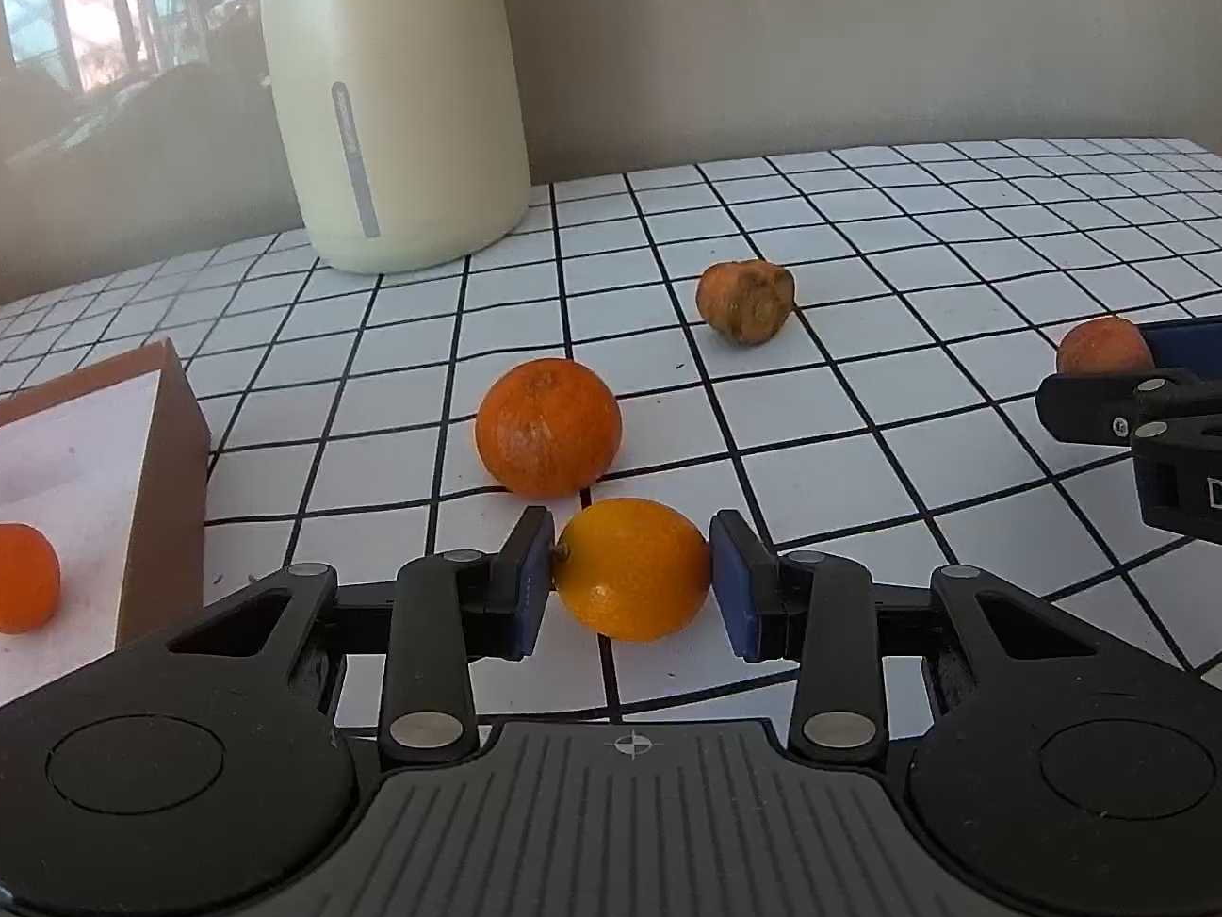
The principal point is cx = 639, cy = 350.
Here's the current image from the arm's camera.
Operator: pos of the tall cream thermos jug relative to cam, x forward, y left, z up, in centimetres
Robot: [29.5, 11.1, 13.6]
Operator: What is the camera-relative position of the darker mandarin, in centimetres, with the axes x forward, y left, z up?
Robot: [19.1, 2.4, -1.9]
